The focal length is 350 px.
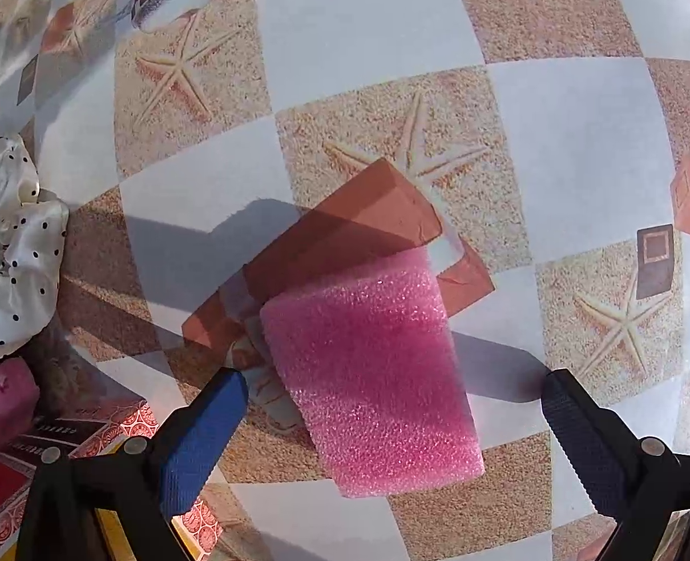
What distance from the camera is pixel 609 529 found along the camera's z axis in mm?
107

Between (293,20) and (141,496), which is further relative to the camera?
(293,20)

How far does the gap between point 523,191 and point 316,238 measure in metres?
0.063

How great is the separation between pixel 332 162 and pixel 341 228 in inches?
0.78

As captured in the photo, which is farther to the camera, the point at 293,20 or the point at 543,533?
the point at 543,533

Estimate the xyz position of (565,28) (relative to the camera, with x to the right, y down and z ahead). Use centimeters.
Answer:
(7.0, -8.4, 7.7)

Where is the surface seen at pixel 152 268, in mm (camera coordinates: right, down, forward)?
(-70, -4, 114)

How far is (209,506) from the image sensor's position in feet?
0.445

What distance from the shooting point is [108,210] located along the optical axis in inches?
4.44

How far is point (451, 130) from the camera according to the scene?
92 millimetres

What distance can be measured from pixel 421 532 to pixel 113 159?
194 millimetres

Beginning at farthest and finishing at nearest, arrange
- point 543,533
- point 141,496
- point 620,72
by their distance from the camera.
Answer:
point 543,533, point 620,72, point 141,496

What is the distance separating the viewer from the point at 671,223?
8.2 cm

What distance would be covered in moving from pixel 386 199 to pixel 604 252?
0.072 meters

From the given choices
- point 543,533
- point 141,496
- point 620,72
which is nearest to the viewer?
point 141,496

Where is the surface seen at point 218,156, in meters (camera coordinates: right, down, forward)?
(-0.042, -0.039, 0.103)

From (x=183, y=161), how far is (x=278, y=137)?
3.5cm

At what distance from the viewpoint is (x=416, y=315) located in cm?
8.2

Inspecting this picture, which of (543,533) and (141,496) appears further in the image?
(543,533)

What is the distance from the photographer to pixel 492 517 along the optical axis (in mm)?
114

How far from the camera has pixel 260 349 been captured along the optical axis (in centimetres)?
11.4

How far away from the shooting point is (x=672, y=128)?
75 mm

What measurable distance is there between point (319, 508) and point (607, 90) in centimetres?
19.1
